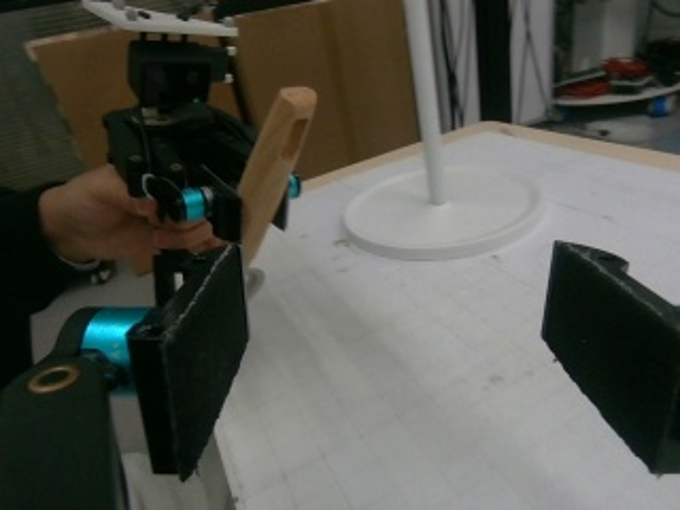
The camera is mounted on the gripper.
The depth of point (279, 370) is 32.6cm.
Relative to the camera, point (94, 200) sits at a depth of 30.6cm.
Seen from the camera, point (58, 139) lies further off than the handle at (273, 160) by about 187.1cm.
Point (7, 268) sits 33.7cm from the camera.
Between point (576, 411) and point (664, 372), the more distant from the lens is point (576, 411).
Point (664, 372) and the handle at (273, 160) are 15.3cm apart.
The camera sees point (409, 474) at a depth of 23.5cm.
